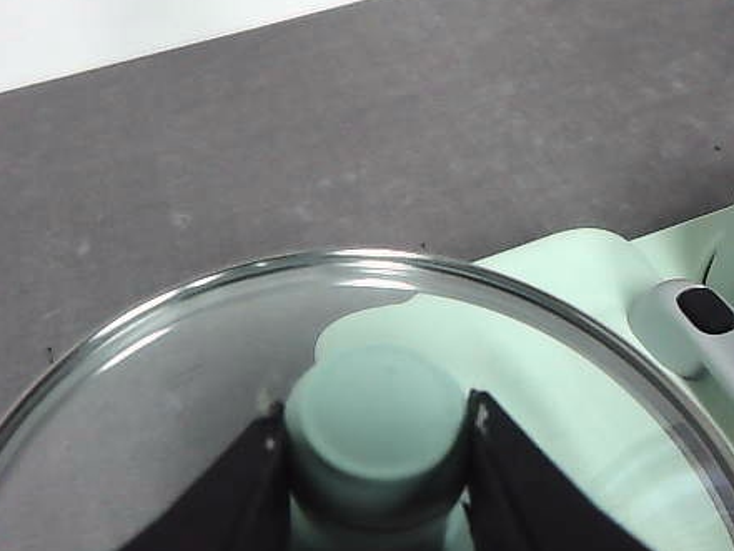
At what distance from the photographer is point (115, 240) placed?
499mm

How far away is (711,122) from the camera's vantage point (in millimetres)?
542

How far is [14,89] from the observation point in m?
0.61

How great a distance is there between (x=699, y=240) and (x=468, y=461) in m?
0.34

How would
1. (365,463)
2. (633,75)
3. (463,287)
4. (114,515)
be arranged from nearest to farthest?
(365,463) < (114,515) < (463,287) < (633,75)

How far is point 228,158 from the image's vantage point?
545 mm

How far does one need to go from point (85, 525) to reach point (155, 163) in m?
0.42

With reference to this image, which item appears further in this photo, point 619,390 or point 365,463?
point 619,390

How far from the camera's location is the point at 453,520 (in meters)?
0.12

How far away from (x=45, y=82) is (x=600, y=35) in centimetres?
45.3

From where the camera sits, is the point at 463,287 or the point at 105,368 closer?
the point at 105,368

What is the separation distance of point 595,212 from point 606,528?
43.5cm

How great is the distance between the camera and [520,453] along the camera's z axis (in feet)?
0.33

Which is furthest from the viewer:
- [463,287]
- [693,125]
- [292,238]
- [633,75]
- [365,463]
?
[633,75]

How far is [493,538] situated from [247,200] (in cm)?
44.3

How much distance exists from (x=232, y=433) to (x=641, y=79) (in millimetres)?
507

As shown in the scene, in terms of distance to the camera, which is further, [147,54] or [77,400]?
[147,54]

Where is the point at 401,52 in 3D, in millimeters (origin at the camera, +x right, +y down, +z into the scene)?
(29, -184, 615)

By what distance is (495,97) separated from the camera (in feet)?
1.88

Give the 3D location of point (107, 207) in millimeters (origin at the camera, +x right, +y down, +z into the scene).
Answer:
(-178, -47, 520)

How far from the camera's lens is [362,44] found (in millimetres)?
624

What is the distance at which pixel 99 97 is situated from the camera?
0.60m

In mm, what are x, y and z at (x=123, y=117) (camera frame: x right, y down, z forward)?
(-186, -122, 579)
